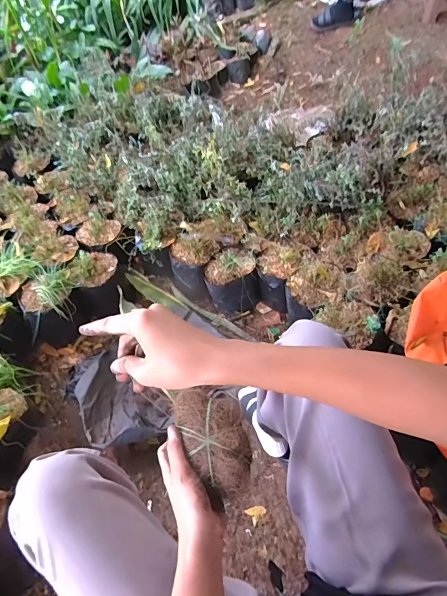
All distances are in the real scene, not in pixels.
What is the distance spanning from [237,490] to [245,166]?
1023 millimetres

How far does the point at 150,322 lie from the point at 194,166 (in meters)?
0.971

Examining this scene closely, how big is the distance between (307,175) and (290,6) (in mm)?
1573

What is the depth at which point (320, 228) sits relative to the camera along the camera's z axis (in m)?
1.067

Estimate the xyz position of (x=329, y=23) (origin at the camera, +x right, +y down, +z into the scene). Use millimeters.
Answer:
(542, -1399, 1862)

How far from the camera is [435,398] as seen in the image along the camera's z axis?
0.888 ft

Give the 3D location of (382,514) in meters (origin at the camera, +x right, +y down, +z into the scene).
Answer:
(0.179, 0.243, 0.410)

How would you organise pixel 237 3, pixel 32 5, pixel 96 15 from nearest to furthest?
pixel 32 5 → pixel 96 15 → pixel 237 3

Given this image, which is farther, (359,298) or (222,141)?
(222,141)

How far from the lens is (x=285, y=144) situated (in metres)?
1.228

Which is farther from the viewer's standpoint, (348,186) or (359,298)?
(348,186)

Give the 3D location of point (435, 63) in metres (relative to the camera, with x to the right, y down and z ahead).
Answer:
(0.878, -0.973, 1.516)

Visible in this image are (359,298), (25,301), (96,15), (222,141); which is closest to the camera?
(359,298)

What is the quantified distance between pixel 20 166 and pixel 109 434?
1.153 meters

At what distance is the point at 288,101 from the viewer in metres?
1.829

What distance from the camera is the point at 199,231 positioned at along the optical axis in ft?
3.582

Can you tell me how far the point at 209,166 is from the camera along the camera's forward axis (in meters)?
1.149

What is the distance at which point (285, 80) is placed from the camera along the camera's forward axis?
186.6 centimetres

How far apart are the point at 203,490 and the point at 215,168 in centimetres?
95.6

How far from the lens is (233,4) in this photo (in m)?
2.101

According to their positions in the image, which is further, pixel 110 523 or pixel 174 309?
pixel 174 309

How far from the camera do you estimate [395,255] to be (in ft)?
2.969

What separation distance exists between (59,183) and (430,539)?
4.745ft
